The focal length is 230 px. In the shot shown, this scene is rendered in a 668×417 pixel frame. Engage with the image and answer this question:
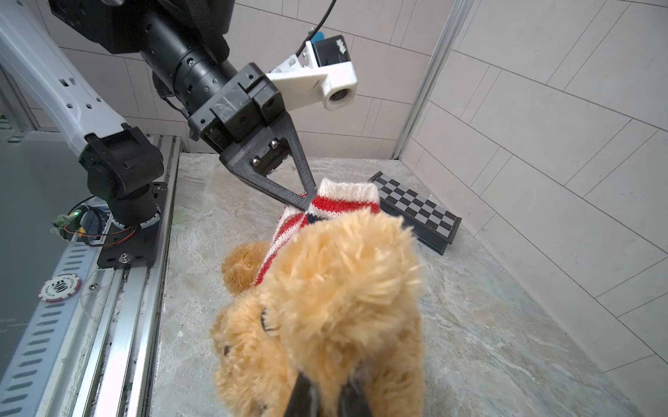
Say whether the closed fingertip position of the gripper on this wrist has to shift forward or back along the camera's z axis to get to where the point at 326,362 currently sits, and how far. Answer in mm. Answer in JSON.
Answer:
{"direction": "back", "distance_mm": 20}

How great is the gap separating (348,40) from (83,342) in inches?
30.62

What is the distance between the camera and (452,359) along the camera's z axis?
0.38 metres

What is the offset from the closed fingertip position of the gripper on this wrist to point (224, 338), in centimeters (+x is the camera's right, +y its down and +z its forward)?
(-4.7, 0.2, 2.2)

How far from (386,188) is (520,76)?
0.38 metres

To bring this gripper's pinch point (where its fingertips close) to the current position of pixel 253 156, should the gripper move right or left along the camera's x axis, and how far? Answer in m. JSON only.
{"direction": "left", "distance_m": 0.056}

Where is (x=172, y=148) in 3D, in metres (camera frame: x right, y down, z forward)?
(-0.381, -0.180, 0.598)

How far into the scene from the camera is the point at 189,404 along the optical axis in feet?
0.89

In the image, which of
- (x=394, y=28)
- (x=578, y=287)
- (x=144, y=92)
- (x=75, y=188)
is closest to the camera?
(x=75, y=188)

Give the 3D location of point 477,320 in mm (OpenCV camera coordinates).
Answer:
(297, 170, 446)

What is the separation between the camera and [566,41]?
0.47 m

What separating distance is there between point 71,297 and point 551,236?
0.86m

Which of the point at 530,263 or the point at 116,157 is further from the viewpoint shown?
the point at 530,263

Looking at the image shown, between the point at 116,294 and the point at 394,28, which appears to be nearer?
the point at 116,294

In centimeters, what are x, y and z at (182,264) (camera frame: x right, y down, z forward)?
(-23.0, 6.2, 38.9)

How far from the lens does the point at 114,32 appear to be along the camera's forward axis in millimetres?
186

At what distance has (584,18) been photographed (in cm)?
45.1

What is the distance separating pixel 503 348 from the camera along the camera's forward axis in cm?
41.7

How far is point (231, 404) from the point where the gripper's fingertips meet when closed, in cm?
4.9

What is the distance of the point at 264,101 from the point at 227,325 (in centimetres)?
14.2

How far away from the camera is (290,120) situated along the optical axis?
0.20 m

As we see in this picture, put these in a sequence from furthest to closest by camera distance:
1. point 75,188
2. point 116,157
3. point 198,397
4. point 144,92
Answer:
point 144,92 → point 75,188 → point 116,157 → point 198,397

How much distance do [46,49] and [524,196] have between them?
85.1cm

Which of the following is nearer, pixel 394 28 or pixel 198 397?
pixel 198 397

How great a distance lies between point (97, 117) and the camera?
0.997 feet

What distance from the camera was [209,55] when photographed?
195mm

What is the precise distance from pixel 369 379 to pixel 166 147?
0.69m
